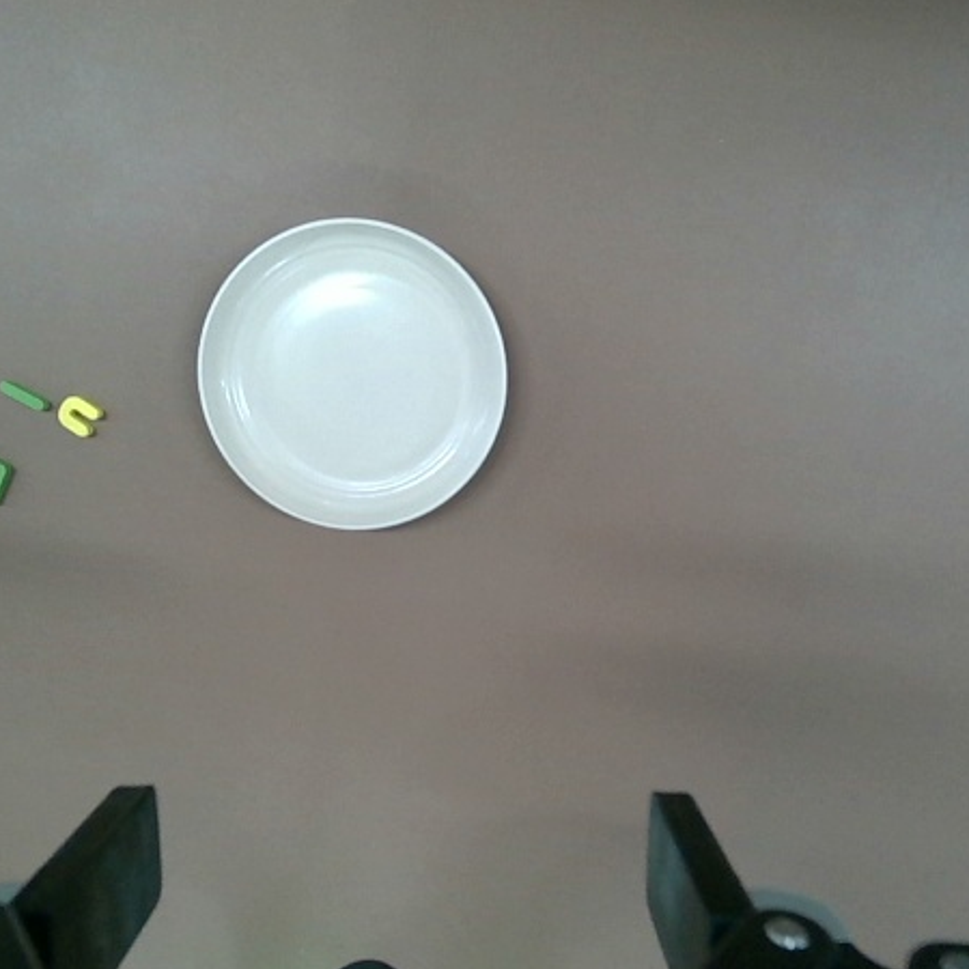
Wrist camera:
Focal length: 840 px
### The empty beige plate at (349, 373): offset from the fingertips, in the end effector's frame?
0.063 meters left / 0.102 meters up / 0.406 meters forward

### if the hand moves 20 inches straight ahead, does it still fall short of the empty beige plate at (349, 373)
no

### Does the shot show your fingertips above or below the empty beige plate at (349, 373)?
below

